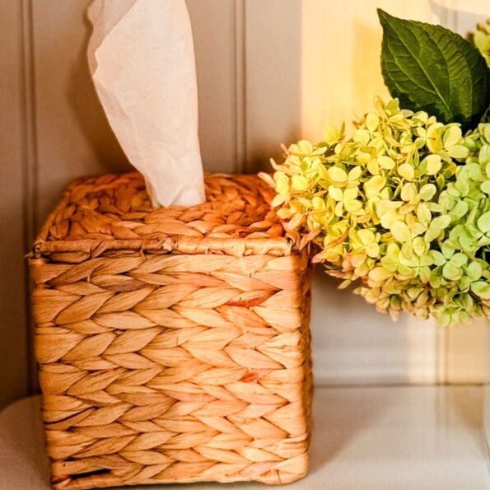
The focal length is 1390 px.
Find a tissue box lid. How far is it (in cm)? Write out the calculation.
Location: (162, 228)
Opposite edges: (45, 223), (278, 218)
Size in the image = √((278 - 45)² + (223 - 218)²) = 233 px
Physical size ≈ 12.9 cm
Distance = focal length · physical size / size in the image = 1390 · 12.9 / 233 = 77.0 cm
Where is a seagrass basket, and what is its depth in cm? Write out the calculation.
Location: (171, 337)
Opposite edges: (133, 173), (204, 478)
Size in the image = √((204 - 133)² + (478 - 173)²) = 313 px
Physical size ≈ 17.1 cm
Distance = focal length · physical size / size in the image = 1390 · 17.1 / 313 = 75.9 cm
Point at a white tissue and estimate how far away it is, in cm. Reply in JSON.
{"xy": [148, 79], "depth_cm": 76.8}
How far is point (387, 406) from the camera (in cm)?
87.2
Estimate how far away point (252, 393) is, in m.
0.760
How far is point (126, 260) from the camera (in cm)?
74.6
